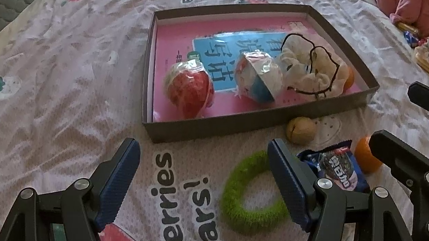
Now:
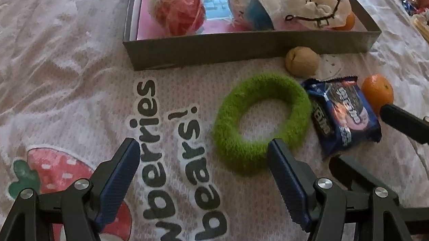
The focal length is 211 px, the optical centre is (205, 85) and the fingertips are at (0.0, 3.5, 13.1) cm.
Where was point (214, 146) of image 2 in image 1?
[222, 212]
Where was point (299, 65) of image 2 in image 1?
[297, 136]
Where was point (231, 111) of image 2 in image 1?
[235, 186]
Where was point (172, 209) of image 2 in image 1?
out of view
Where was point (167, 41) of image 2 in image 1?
[180, 123]
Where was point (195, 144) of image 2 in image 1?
[206, 210]
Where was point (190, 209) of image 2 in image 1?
out of view
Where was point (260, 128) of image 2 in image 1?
[261, 195]
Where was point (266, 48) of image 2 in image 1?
[269, 120]
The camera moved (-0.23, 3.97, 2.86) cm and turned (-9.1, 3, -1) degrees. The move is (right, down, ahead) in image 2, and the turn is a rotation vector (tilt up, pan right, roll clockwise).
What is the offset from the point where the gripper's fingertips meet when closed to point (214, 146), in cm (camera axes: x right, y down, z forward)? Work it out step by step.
Same point in image 1: (222, 212)
Lens distortion: too large to triangulate
Estimated depth ≈ 14.6 cm
Right of the camera = (x − centre x) × depth / focal length = (214 − 205) × 14.6 / 211 = 0.6 cm
Down from the camera = (y − centre y) × depth / focal length = (146 − 85) × 14.6 / 211 = 4.2 cm
From the fingertips = (right, down, depth) − fingertips = (0.6, 4.2, 14.6) − (0.0, 3.5, 13.1) = (0.6, 0.7, 1.5) cm
Would the fingertips close on that exact spot? maybe
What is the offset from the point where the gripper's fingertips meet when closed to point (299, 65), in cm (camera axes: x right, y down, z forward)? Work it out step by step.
Same point in image 1: (297, 136)
Lens distortion: too large to triangulate
Estimated depth ≈ 17.8 cm
Right of the camera ≈ 8.5 cm
Down from the camera ≈ -1.8 cm
From the fingertips = (right, down, depth) − fingertips = (8.5, -1.8, 17.8) − (0.0, 3.5, 13.1) = (8.5, -5.3, 4.7) cm
Would the fingertips close on that exact spot? no
